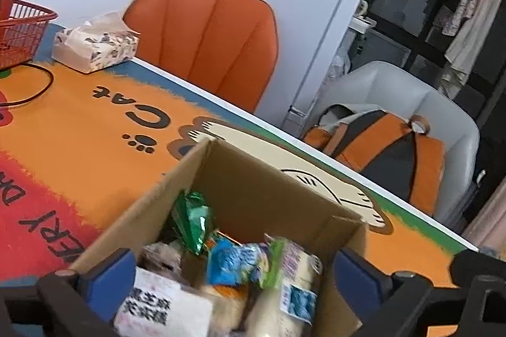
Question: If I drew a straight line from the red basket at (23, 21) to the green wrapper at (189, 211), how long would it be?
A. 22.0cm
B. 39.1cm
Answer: B.

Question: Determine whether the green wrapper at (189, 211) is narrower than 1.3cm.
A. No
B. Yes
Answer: A.

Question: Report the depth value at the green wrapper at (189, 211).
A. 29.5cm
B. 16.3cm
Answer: A.

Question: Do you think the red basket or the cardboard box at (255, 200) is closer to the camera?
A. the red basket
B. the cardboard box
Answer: B.

